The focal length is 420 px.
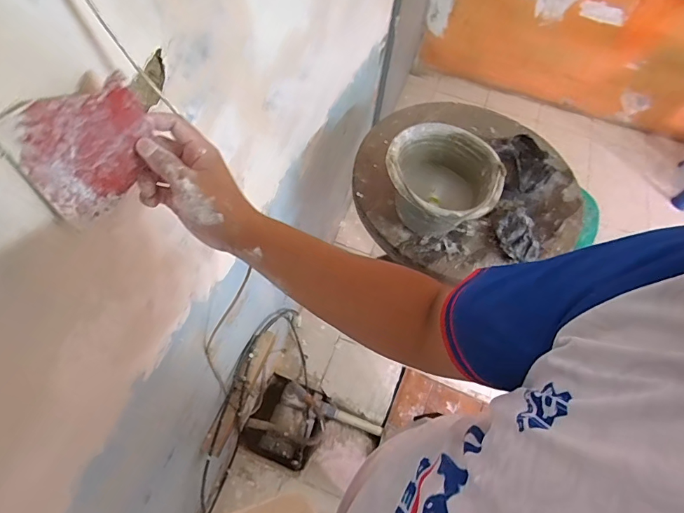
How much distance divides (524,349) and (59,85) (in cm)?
42.2

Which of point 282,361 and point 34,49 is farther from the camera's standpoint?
point 282,361

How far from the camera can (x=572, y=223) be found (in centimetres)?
105.6

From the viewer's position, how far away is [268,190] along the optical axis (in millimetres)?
929

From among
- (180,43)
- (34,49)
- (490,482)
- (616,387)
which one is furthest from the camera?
(180,43)

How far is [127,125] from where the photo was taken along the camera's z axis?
0.375 m

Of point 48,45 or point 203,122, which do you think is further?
point 203,122

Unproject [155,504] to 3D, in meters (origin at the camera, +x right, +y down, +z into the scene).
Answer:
(-0.382, 0.508, 0.854)

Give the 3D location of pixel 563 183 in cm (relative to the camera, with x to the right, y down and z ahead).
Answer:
(58.9, -19.2, 110.4)

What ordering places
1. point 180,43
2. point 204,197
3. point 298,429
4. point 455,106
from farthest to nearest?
point 298,429 → point 455,106 → point 180,43 → point 204,197

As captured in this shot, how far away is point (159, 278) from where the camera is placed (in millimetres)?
608

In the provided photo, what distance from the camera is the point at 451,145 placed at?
97.9 centimetres

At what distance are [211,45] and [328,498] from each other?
4.393 feet

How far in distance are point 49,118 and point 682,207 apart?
266.4 cm

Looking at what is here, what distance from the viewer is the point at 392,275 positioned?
1.458 feet

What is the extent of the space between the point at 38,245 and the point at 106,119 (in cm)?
12.7

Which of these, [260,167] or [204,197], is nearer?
[204,197]

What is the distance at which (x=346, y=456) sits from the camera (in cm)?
142.9

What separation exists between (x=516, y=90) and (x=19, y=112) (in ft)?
8.862

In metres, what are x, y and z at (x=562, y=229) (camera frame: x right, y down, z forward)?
(0.551, -0.067, 1.039)

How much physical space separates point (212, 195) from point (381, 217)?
653 mm

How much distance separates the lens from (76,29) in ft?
1.093

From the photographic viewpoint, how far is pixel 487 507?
0.849ft
